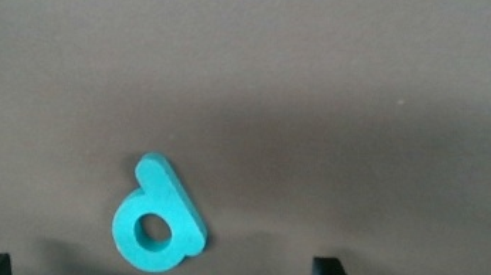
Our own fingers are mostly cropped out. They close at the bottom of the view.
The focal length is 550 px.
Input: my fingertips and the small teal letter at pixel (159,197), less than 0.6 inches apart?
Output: No.
